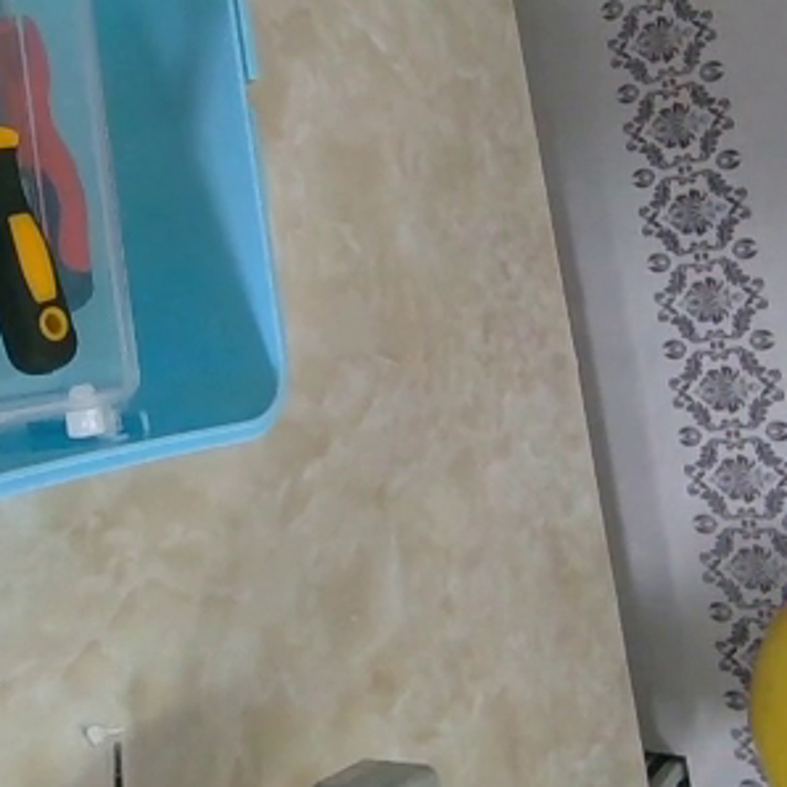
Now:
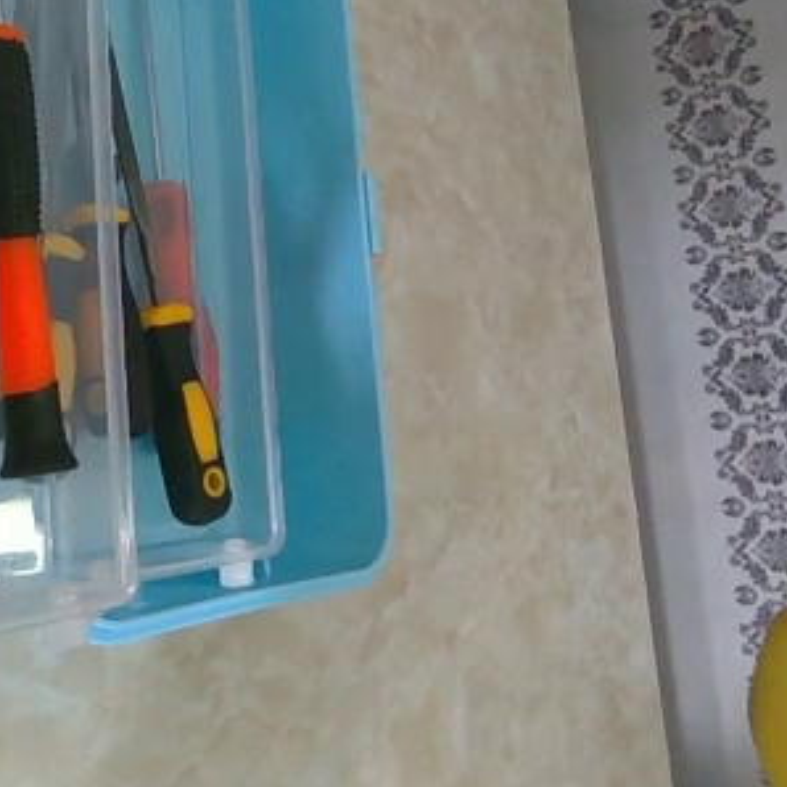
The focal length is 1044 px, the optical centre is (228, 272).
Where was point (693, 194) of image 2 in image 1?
[623, 29]
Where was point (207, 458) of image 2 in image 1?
[44, 297]
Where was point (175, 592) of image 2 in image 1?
[30, 451]
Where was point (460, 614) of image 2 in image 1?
[389, 471]
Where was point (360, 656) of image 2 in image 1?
[279, 518]
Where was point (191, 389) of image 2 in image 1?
[19, 222]
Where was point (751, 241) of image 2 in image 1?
[683, 74]
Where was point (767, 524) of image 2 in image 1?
[709, 363]
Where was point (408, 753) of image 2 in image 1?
[338, 614]
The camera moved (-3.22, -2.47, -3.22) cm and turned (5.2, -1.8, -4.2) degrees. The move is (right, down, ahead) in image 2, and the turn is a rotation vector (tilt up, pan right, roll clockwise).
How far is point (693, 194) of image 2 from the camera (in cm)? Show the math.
Same point in image 1: (623, 29)
Lens distortion: small
Without the rotation = (623, 29) rotated by (-5.2, 1.8, 4.2) degrees = (668, 155)
Shift in y = 155 − 194 = -39 px
Pixels from centre = 155 − 272 = -117 px
Depth = (focal length × move down − pixels from centre × move ahead) / shift = (1044 × (-2.47) − (-117) × (-3.22)) / (-39) = (-2578.68 − 376.74) / (-39) = -2955.42 / (-39) = 75.8 cm
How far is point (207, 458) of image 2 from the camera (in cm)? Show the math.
Same point in image 1: (44, 297)
Lens distortion: small
Without the rotation = (44, 297) rotated by (-5.2, 1.8, 4.2) degrees = (72, 379)
Shift in x = 72 − 207 = -135 px
Pixels from centre = 72 − 228 = -156 px
Depth = (focal length × move right − pixels from centre × move ahead) / shift = (1044 × (-3.22) − (-156) × (-3.22)) / (-135) = (-3361.68 − 502.32) / (-135) = -3864 / (-135) = 28.6 cm
